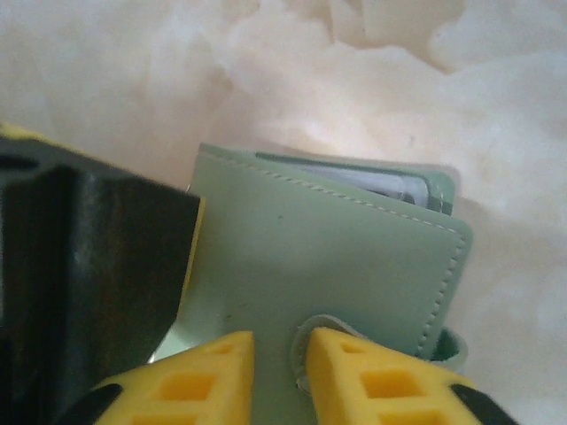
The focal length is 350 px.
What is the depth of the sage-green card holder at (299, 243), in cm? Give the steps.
Real span ≈ 6.6 cm
Edges: (190, 280), (447, 307)
Span in pixels = sqrt((447 - 190)^2 + (307 - 280)^2) = 258 px
Depth = focal length * real span / span in pixels = 350 * 6.6 / 258 = 9.0 cm
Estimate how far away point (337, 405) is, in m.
0.066
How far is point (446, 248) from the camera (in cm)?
7.9
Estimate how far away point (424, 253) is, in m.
0.080
